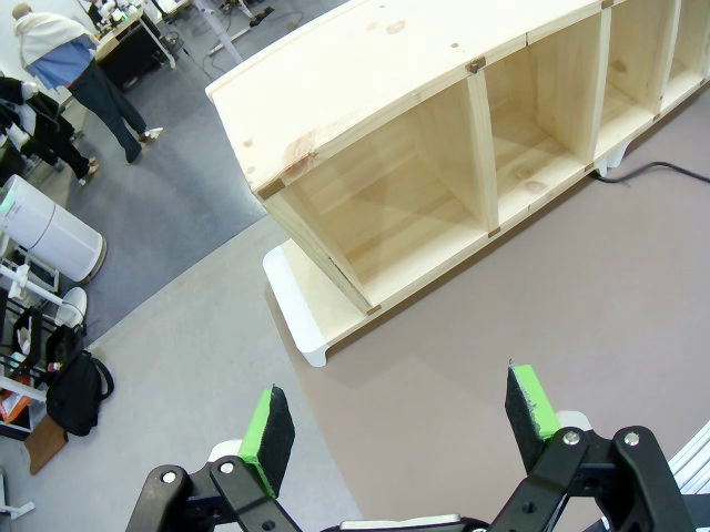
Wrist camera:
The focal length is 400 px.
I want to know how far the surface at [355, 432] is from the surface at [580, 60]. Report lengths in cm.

approx. 56 cm

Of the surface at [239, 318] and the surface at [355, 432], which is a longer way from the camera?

the surface at [239, 318]

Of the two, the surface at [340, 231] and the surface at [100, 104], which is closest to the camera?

the surface at [340, 231]

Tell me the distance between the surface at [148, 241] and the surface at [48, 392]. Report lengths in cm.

approx. 115 cm

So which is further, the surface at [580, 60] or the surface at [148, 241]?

the surface at [148, 241]

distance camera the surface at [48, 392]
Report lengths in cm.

approx. 181 cm

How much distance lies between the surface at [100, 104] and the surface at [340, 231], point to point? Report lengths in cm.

approx. 286 cm

